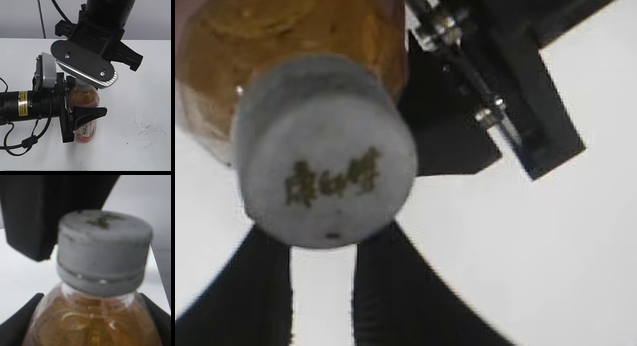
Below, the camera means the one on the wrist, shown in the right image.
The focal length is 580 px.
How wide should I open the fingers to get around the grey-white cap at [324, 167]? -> Roughly 2.7 cm.
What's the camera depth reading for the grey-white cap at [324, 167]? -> It's about 8.9 cm away.
